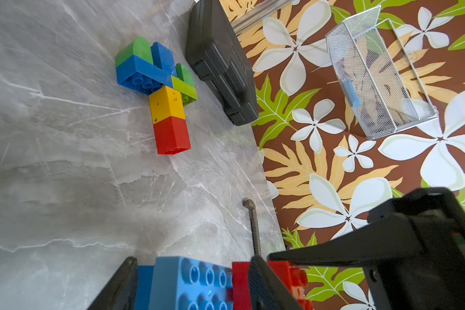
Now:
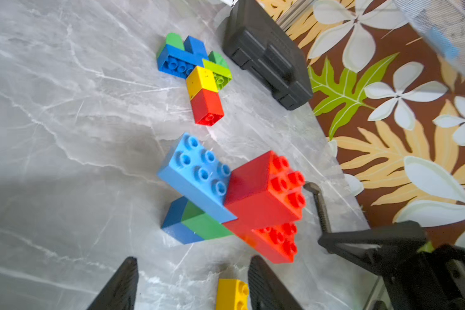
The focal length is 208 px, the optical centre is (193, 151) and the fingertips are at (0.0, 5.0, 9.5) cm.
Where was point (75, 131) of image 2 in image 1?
out of view
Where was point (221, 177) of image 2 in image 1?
[219, 291]
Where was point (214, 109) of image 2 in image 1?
[182, 142]
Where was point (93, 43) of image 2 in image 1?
[23, 38]
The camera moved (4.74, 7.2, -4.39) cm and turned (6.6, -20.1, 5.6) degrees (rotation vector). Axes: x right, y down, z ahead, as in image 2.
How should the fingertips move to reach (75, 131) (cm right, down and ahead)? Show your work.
In image 1: out of view, so can't triangulate
Estimated depth: about 20.3 cm
Right of the camera: about -11.5 cm
Down from the camera: about -1.8 cm
Offset = (right, down, depth) - fingertips = (-11.5, -1.8, 20.3) - (0.0, 5.0, 9.5) = (-11.5, -6.8, 10.8) cm
Between the fingers? no
